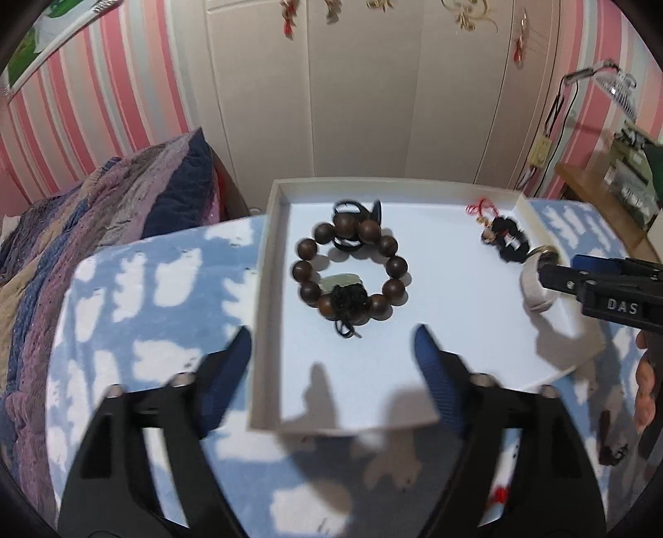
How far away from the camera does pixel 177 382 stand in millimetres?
67

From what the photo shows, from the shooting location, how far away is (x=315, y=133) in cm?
86.8

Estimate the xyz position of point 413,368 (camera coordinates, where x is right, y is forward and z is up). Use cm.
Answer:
(6.5, 18.4, -8.2)

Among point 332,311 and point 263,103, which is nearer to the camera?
point 332,311

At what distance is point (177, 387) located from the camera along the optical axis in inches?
2.53

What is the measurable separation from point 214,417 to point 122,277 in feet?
0.86

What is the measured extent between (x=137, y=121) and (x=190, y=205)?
1.11 m

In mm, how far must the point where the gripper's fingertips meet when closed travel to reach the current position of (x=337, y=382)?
72

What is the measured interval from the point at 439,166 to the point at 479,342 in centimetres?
107.9

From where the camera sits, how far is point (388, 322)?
0.683ft

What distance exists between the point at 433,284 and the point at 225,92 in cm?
87.5

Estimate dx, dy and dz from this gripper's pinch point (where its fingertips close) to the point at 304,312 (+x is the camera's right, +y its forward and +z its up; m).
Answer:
(-0.022, 0.082, -0.006)

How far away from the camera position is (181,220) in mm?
617

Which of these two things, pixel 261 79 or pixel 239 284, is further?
pixel 261 79

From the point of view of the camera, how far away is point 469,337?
0.20 metres

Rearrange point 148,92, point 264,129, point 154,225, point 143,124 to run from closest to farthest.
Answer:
point 154,225, point 264,129, point 148,92, point 143,124

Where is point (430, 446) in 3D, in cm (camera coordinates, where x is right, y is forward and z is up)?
(7.4, 14.5, -13.6)

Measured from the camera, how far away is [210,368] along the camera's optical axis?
0.248 feet

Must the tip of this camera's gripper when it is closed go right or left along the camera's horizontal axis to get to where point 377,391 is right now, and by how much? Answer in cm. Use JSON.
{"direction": "right", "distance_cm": 3.5}

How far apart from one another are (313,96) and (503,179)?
1.12m

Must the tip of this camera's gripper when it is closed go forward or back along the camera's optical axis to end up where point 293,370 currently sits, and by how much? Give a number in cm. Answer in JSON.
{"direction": "forward", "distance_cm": 5.2}

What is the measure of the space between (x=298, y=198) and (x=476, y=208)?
233 millimetres

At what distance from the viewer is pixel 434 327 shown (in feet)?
0.67

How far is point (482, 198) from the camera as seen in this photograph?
0.954ft

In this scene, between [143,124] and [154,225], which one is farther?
[143,124]

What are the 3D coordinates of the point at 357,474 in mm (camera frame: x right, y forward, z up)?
(19, 135, -149)

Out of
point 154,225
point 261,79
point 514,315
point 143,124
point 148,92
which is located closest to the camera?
point 514,315
